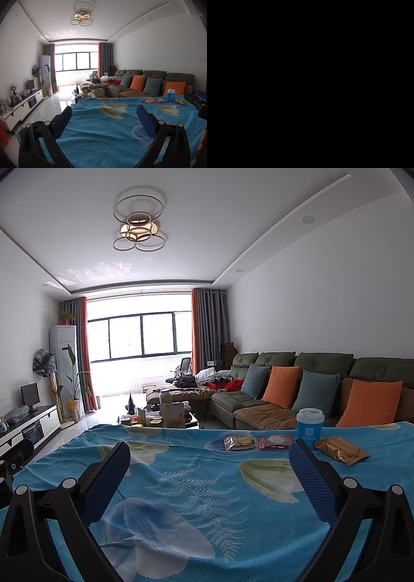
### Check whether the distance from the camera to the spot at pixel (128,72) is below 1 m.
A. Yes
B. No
B.

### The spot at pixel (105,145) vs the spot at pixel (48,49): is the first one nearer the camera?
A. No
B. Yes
B.

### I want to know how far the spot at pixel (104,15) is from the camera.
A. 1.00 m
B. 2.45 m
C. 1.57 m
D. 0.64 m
C.

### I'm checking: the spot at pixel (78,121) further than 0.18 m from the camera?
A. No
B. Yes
B.

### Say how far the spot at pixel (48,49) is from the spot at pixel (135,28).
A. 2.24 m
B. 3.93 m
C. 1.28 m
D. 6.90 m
B.

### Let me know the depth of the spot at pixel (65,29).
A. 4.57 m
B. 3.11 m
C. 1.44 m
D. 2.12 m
D.

